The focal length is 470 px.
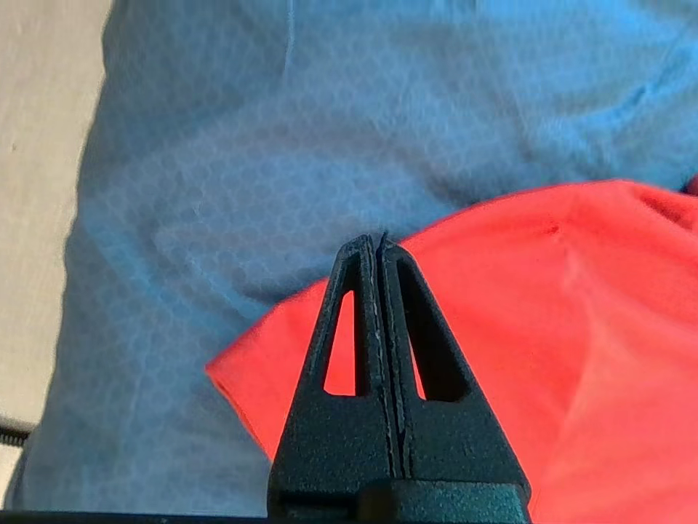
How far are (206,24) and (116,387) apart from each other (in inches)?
5.97

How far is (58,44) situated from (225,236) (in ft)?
2.409

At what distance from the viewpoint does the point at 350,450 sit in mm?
74

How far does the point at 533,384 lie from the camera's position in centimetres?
22.4

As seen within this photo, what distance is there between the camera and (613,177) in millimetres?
250

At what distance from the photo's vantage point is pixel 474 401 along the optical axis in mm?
83

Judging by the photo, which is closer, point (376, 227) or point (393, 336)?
point (393, 336)

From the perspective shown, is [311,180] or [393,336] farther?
[311,180]

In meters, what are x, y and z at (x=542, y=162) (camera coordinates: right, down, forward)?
(0.093, -0.048, 0.233)

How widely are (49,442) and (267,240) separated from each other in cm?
13.3

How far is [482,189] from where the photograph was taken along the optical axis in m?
0.223

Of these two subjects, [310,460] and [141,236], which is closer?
[310,460]

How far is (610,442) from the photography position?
9.56 inches

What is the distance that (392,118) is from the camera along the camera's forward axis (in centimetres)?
20.3

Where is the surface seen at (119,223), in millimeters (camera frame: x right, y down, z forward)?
(-96, -16, 194)

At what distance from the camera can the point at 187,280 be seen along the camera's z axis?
0.192 m

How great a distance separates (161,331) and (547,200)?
0.576 feet

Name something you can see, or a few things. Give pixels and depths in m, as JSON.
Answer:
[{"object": "sleeve", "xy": [274, 378], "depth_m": 0.180}]
